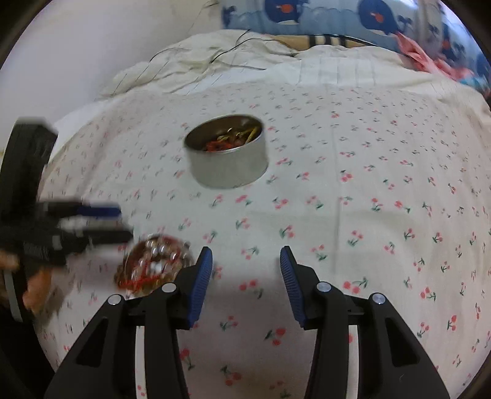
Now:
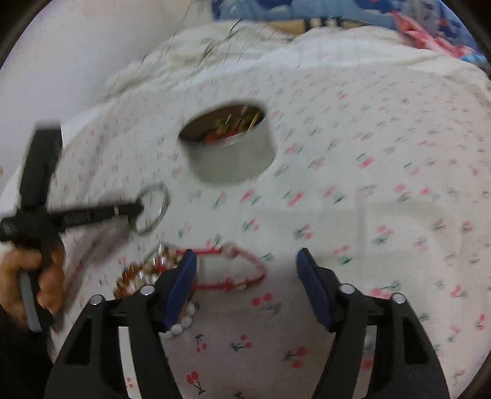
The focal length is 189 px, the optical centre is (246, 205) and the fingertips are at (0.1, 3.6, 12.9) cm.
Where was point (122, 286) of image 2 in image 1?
[122, 272]
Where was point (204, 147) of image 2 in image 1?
[205, 155]
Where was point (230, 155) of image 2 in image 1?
[228, 163]
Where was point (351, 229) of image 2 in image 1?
[328, 231]
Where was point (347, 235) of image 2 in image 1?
[324, 236]
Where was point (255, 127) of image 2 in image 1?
[252, 140]
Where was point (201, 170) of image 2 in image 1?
[202, 174]
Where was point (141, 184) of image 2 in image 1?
[143, 181]
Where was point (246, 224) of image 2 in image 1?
[238, 223]
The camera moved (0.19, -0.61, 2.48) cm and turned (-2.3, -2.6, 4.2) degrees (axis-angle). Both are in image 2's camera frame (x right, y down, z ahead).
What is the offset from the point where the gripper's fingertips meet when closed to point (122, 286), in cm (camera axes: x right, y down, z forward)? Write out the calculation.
Same point in image 1: (122, 272)
Lens distortion: too large to triangulate
Estimated depth ≈ 13.9 cm
Right of the camera ≈ -11.7 cm
Down from the camera ≈ 7.6 cm
From the fingertips = (right, down, depth) − fingertips = (-11.7, 7.6, 13.9) − (0.1, 3.6, 12.9) = (-11.8, 4.0, 1.0) cm
Would the fingertips close on that exact spot? no
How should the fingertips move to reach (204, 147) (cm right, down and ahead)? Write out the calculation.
Same point in image 1: (205, 155)
Lens distortion: small
Without the rotation = (205, 155) rotated by (2.3, 2.6, -4.2) degrees = (210, 150)
Parallax in x = 210 − 204 = 6 px, too small to triangulate
Estimated depth ≈ 15.5 cm
Right of the camera ≈ -3.6 cm
Down from the camera ≈ -5.0 cm
From the fingertips = (right, down, depth) − fingertips = (-3.6, -5.0, 15.5) − (0.1, 3.6, 12.9) = (-3.7, -8.6, 2.6) cm
Would the fingertips close on that exact spot? no
